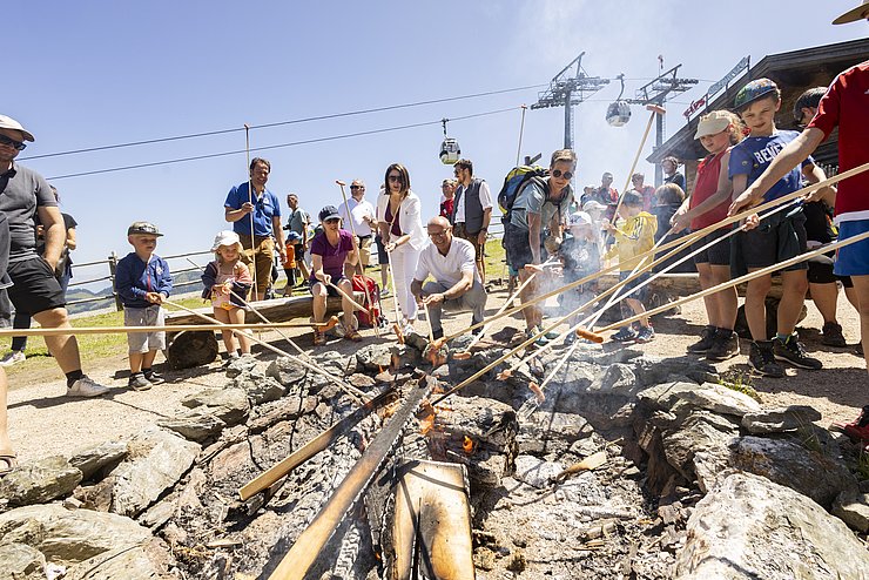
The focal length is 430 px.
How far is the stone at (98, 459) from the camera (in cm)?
275.0
